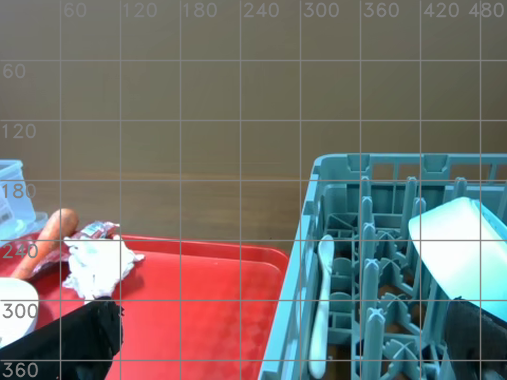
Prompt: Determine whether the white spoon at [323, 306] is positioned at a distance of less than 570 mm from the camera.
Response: Yes

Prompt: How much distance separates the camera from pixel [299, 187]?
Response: 613 mm

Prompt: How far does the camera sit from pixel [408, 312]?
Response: 294 mm

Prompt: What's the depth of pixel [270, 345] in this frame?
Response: 194 mm

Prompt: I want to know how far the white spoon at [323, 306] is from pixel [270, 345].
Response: 121 mm

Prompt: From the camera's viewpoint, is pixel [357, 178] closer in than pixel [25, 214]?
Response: Yes

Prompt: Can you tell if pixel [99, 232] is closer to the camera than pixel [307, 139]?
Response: Yes

